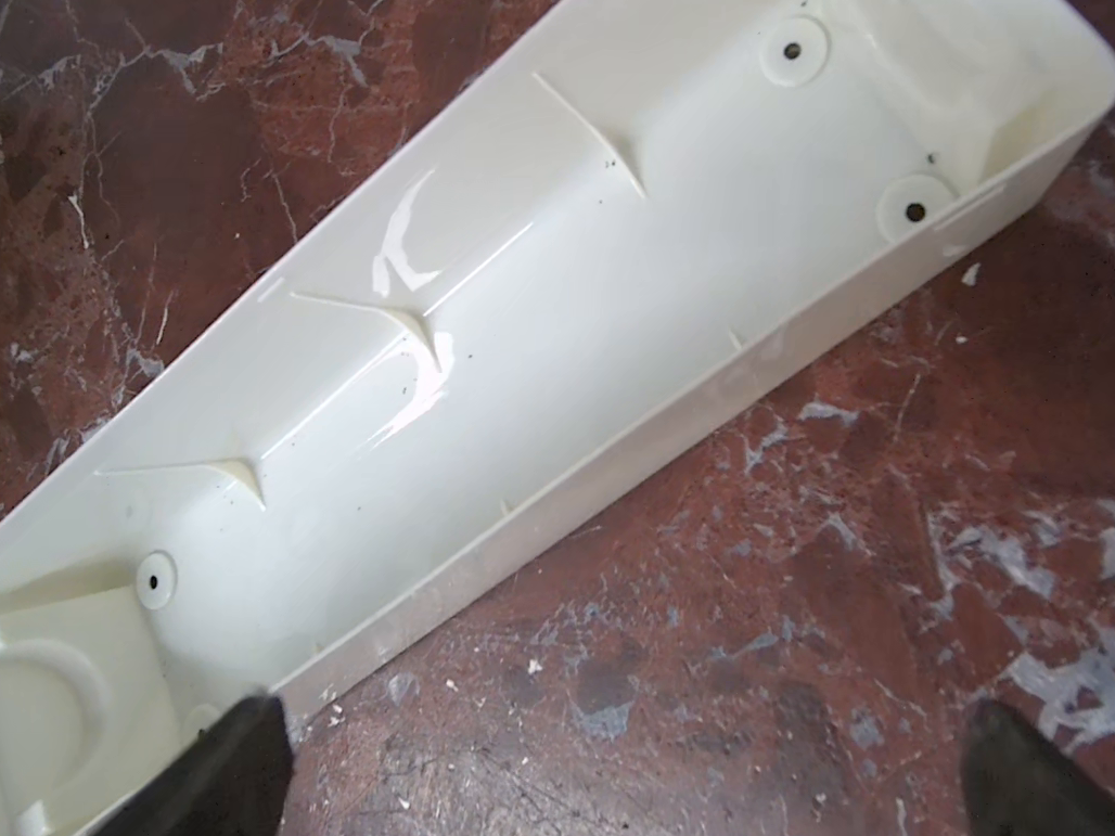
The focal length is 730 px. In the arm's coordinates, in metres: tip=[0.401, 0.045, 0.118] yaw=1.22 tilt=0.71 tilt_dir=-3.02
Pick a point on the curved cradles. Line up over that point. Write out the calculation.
Curved cradles: pixel (54, 664)
Spot straight below the gripper: (768, 581)
Error right in the picture ≈ -0.235 m
Error up in the picture ≈ -0.037 m
Picture right, in the arm's axes = (cos(yaw), sin(yaw)) = (cos(1.22), sin(1.22)) = (0.344, 0.939)
Picture up, in the arm's axes = (-sin(yaw), cos(yaw)) = (-0.939, 0.344)
Move = error right × picture right + error up × picture up = -0.235 × (0.344, 0.939) + (-0.037) × (-0.939, 0.344) = (-0.046, -0.233) m
Target = tip + move = (0.401, 0.045) + (-0.046, -0.233) = (0.355, -0.188) m
Length of the move = √((-0.046)² + (-0.233)²) = 0.237 m
Lined up to begin with (within 0.02 m)? 0.237 ≥ 0.02, so no
